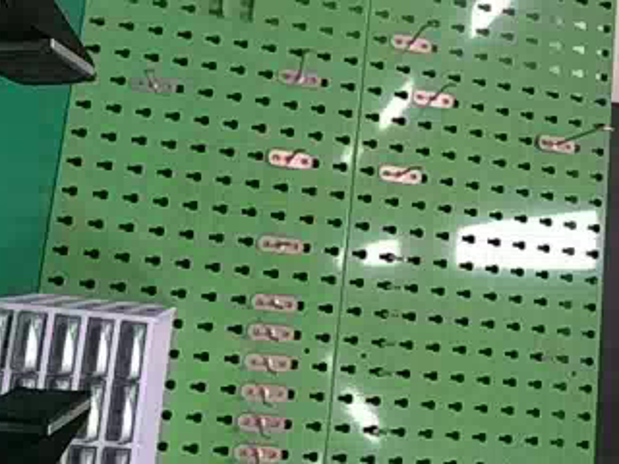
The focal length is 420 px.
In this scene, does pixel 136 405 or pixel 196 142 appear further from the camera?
pixel 196 142

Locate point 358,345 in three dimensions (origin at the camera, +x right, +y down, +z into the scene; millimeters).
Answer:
(84, 196, 726)

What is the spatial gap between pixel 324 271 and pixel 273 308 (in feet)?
0.351

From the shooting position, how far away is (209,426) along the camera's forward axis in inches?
26.76

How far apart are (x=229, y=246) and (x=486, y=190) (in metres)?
0.480

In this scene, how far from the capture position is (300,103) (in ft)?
2.442

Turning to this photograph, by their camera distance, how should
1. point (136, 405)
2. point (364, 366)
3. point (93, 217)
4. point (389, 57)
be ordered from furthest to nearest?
1. point (389, 57)
2. point (364, 366)
3. point (93, 217)
4. point (136, 405)

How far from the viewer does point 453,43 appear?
79.6 centimetres

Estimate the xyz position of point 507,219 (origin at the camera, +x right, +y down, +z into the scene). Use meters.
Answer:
(0.365, -0.023, 0.784)

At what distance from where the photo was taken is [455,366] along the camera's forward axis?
0.748 meters

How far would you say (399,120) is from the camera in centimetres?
78.6

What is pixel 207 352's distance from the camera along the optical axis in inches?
27.20

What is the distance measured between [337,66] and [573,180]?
1.628ft

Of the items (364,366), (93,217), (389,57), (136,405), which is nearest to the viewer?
(136,405)

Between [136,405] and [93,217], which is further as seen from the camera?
[93,217]

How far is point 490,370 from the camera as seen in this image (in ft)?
2.485

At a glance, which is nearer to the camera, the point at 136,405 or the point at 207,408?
the point at 136,405

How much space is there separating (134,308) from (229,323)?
0.157 meters

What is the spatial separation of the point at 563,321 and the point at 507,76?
472 mm

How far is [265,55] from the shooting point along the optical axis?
2.435 ft

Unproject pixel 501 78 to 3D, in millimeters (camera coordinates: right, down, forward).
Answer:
(364, -292, 804)

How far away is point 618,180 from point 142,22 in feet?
3.248

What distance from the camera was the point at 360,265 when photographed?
0.737 metres
